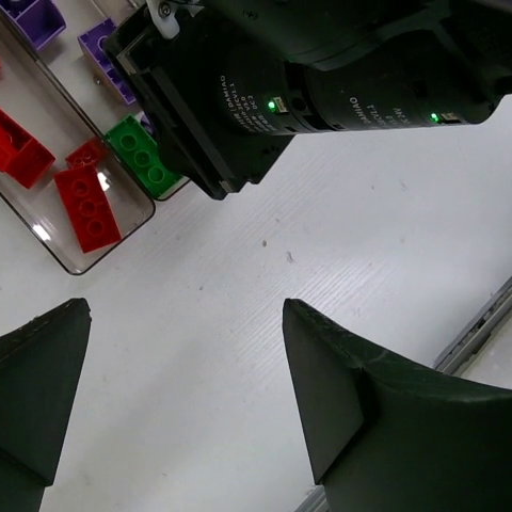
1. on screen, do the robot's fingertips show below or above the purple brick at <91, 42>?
Below
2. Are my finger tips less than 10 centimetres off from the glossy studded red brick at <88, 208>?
No
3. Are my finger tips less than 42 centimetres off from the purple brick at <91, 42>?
Yes
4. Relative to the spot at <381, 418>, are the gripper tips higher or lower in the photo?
Higher
